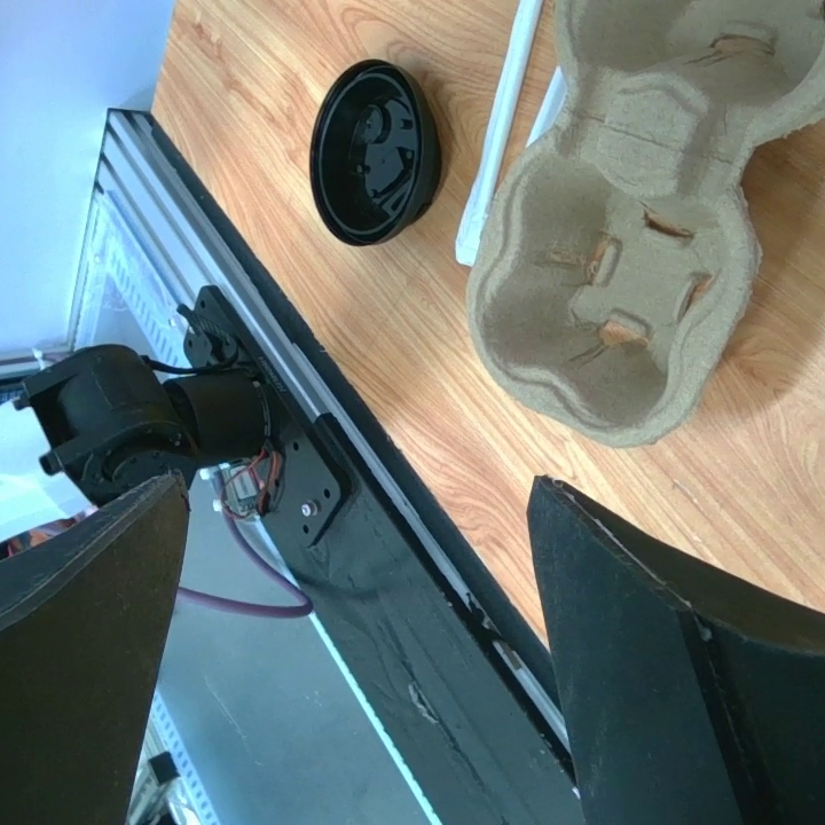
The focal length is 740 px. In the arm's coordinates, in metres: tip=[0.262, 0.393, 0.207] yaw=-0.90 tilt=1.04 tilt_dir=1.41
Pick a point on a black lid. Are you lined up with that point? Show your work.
Black lid: at (374, 141)
Where the gripper would land if lowered straight down: (689, 404)
Error right in the picture ≈ -0.194 m
Error up in the picture ≈ 0.111 m
Picture right, in the arm's axes = (cos(yaw), sin(yaw)) = (cos(-0.90), sin(-0.90)) = (0.622, -0.783)
Picture up, in the arm's axes = (-sin(yaw), cos(yaw)) = (0.783, 0.622)
Move = error right × picture right + error up × picture up = -0.194 × (0.622, -0.783) + 0.111 × (0.783, 0.622) = (-0.034, 0.221) m
Target = tip + move = (0.262, 0.393) + (-0.034, 0.221) = (0.228, 0.614) m
Distance to move = √((-0.034)² + 0.221²) = 0.224 m
Lined up (within 0.02 m)? 0.224 ≥ 0.02, so no
